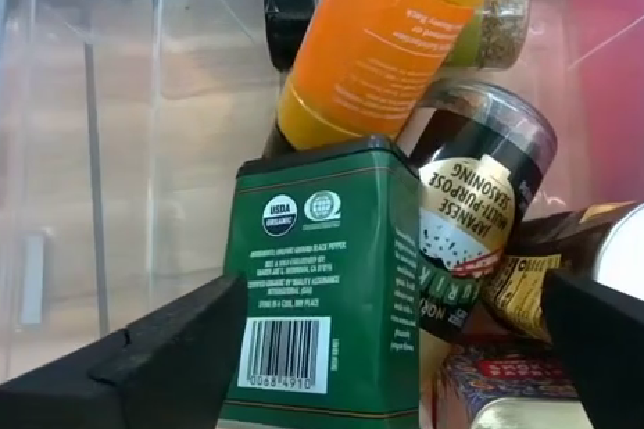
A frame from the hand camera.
Would the dark seasoning jar at column 480, row 183 have to move leftward in the picture to reach its centre?
[A] yes
[B] no
=> [A] yes
Placing a thin print of this photo face down on a lightbox and looking down through the paper, which side would the bin at column 31, row 193 appear on: right or left?
[A] left
[B] right
=> [B] right
If this photo were placed immediately to the right of another photo, would the dark seasoning jar at column 480, row 183 be closer to the join than to this photo's outer edge?
[A] no
[B] yes
=> [A] no
